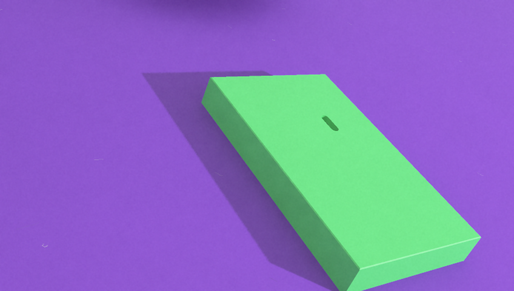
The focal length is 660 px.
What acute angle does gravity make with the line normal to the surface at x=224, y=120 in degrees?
Roughly 90 degrees.
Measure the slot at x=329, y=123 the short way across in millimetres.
Roughly 5 mm.
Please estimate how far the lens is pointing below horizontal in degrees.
Roughly 34 degrees.
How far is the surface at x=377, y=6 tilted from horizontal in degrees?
Roughly 0 degrees.
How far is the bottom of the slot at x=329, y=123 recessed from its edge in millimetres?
Roughly 4 mm.
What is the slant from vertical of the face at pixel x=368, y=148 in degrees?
Roughly 90 degrees.
